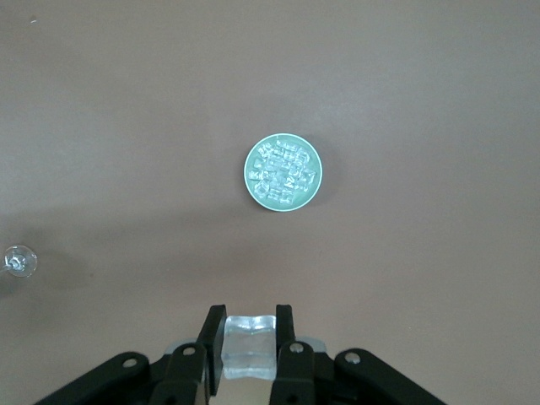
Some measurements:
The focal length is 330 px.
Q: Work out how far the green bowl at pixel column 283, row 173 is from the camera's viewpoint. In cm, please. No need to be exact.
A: It's roughly 58 centimeters from the lens.
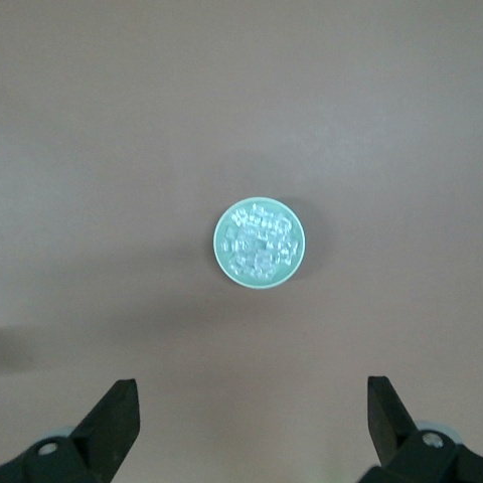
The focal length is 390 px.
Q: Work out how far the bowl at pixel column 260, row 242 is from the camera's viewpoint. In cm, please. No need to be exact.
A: It's roughly 59 centimeters from the lens.
